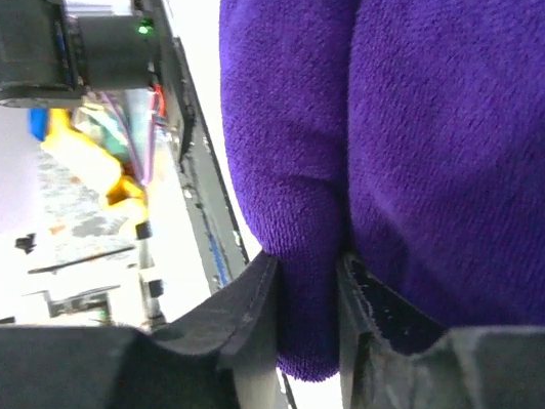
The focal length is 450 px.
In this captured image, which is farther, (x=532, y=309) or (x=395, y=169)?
(x=395, y=169)

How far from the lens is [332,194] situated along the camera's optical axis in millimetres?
123

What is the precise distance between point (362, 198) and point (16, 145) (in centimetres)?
276.2

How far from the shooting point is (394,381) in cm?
5.3

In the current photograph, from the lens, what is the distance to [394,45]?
99 mm

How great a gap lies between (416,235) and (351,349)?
3.1 centimetres

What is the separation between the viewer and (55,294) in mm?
2798

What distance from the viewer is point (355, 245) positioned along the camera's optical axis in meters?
0.126

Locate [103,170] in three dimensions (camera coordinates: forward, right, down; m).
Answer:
(0.844, -0.308, -0.063)

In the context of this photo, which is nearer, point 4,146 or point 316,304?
point 316,304

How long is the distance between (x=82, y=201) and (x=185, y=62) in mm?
2175

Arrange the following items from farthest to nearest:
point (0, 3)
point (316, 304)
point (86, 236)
point (86, 236) > point (0, 3) > point (316, 304)

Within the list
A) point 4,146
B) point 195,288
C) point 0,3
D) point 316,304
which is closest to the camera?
point 316,304

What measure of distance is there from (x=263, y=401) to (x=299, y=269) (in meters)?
0.036

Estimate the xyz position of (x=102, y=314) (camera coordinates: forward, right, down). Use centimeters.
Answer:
(106.9, -39.0, 25.4)

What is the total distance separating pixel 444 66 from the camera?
0.299 ft

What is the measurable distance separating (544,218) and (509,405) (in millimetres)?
61

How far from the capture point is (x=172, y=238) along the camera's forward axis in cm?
57.8

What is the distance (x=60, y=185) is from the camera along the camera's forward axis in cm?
235.9

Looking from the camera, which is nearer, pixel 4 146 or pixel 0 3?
pixel 0 3

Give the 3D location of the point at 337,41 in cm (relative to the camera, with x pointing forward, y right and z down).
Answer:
(10.9, 1.6, -4.1)

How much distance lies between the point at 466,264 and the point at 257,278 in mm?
48

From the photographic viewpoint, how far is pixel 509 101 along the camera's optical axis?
8.1cm
